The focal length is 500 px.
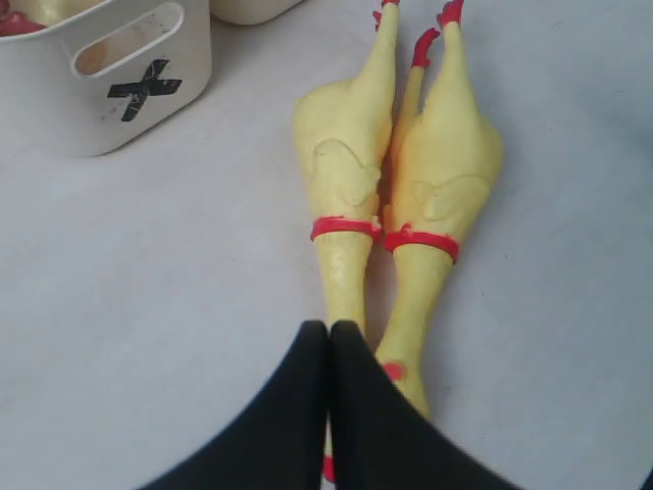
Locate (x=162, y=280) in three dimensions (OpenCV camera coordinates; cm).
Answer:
(-12.0, 4.3, 37.1)

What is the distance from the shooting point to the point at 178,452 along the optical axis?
325 millimetres

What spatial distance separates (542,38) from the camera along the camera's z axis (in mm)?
513

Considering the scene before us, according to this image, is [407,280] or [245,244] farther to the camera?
[245,244]

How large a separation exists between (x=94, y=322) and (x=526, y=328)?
315mm

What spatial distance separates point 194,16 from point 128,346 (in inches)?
9.24

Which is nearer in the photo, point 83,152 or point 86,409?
point 86,409

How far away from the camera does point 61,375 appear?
0.337m

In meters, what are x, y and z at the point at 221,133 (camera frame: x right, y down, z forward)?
(-0.088, -0.076, 0.429)

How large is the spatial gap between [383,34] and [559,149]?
0.201 metres

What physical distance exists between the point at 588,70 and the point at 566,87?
3.5cm

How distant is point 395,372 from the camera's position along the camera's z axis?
0.300 metres

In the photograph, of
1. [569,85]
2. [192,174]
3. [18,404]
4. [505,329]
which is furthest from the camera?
[569,85]

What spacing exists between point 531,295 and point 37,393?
35.8 cm

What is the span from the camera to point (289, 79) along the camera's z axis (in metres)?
0.460

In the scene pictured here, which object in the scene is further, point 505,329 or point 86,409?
point 505,329

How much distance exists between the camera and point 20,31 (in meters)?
0.304

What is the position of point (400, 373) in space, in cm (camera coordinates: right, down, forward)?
(4.5, 9.0, 30.0)

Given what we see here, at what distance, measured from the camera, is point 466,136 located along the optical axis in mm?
352

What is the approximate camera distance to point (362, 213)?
0.334m

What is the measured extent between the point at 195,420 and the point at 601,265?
0.333 metres

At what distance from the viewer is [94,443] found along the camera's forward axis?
0.322 metres

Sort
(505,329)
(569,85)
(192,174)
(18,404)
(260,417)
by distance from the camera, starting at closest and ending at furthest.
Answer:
(260,417) → (18,404) → (505,329) → (192,174) → (569,85)
